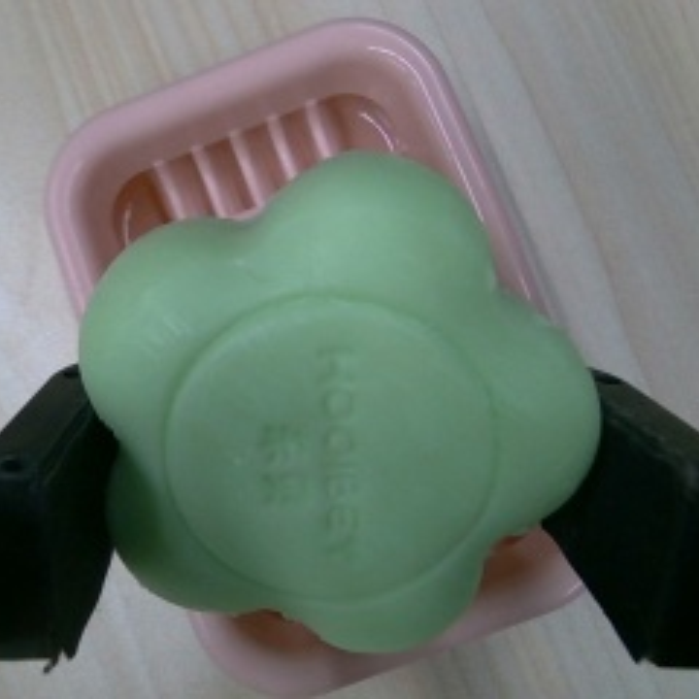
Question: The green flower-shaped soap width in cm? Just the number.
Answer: 5.6

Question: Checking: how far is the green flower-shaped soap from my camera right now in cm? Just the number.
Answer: 6.8

